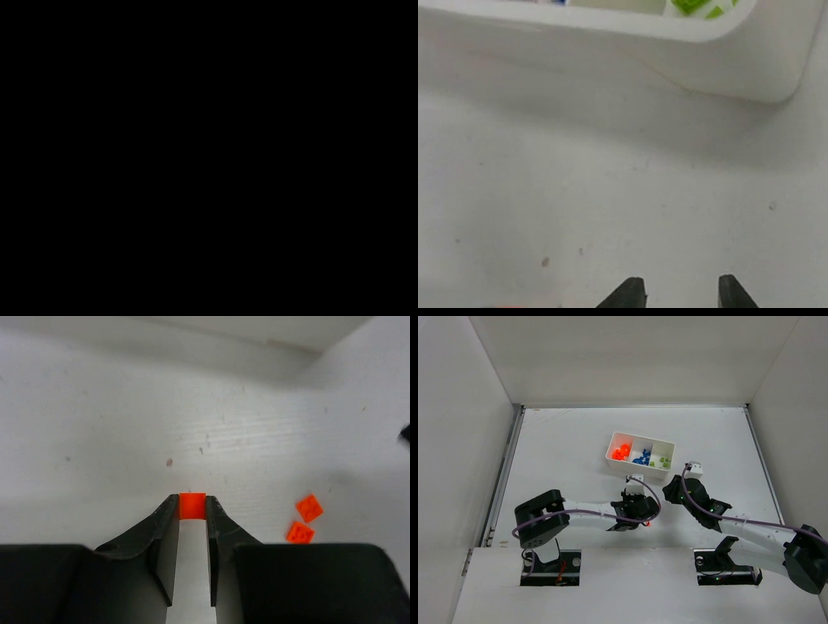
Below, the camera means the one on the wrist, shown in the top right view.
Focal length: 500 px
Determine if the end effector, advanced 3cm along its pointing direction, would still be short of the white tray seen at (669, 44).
yep
